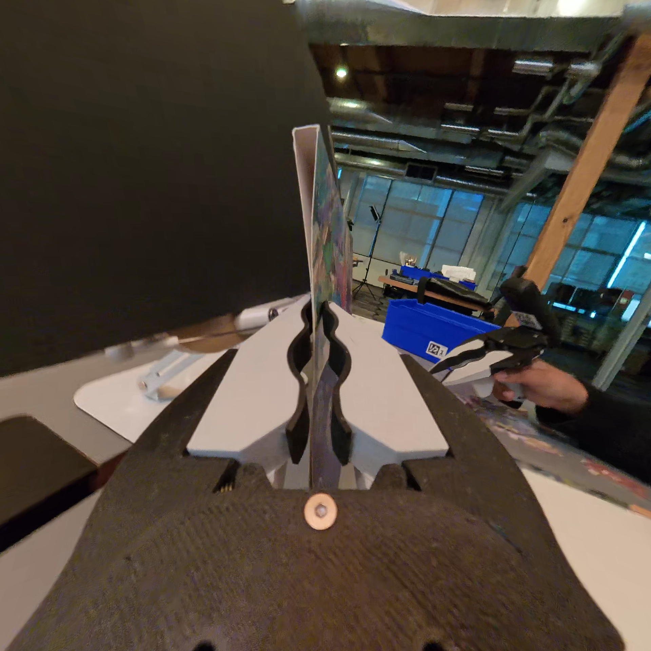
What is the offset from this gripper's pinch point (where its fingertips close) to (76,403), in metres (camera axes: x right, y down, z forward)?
(-0.230, 0.087, 0.100)

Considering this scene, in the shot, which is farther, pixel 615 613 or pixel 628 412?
pixel 628 412

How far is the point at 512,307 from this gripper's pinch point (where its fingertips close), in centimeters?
38.0

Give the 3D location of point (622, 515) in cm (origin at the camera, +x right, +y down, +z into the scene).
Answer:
(32.0, 20.6, 29.5)

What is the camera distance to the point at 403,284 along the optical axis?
1.84 m

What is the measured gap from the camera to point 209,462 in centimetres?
6.2

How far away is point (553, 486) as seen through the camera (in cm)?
31.2

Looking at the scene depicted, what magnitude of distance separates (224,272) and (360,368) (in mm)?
112

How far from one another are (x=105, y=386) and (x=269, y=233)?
0.24 meters

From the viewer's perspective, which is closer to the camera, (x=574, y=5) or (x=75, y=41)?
(x=75, y=41)

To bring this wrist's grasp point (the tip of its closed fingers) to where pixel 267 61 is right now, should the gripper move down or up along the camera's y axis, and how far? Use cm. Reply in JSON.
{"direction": "up", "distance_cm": 21.0}

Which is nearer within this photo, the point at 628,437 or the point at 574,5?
the point at 628,437

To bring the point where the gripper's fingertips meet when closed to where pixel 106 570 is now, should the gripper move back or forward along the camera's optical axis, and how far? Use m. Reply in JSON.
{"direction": "back", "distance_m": 0.108}

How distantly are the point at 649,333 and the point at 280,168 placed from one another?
5814mm

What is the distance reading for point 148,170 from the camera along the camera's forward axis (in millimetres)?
121

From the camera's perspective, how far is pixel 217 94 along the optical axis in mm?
168

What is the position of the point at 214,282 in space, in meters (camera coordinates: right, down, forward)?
(-0.062, -0.024, 0.153)

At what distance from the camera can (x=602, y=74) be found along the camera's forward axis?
8.325 ft

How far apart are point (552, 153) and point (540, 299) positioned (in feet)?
14.42

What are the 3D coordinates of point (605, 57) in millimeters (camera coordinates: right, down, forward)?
(2182, -2089, 2132)

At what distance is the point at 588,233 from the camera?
497.7 cm

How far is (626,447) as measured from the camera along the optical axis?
0.36 m

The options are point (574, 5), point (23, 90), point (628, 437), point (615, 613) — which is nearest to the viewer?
point (23, 90)

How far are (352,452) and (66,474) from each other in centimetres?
23.9

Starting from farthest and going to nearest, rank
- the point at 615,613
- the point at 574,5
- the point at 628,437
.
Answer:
1. the point at 574,5
2. the point at 628,437
3. the point at 615,613

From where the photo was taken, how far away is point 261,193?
0.21 metres

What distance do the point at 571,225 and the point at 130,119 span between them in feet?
10.69
